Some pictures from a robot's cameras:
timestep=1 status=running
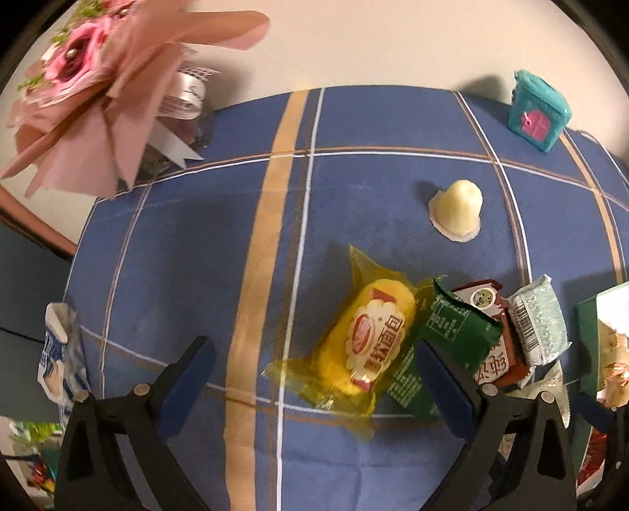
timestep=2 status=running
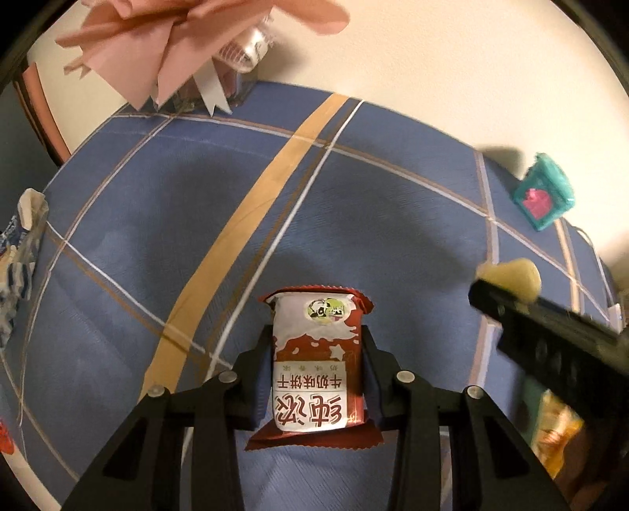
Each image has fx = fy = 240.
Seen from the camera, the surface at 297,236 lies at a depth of 7.3 inches.
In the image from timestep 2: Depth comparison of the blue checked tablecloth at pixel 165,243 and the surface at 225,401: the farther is the blue checked tablecloth at pixel 165,243.
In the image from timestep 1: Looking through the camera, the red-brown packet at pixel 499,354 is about 4.5 inches away.
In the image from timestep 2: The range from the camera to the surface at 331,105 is 11.0 inches.
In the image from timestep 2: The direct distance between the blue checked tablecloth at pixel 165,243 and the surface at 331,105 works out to 10.9 inches.
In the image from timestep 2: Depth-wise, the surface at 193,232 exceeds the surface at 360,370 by 3.3 inches.
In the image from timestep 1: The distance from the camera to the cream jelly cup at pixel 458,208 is 5.9 inches.
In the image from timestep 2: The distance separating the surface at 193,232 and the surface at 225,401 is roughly 6.0 inches.
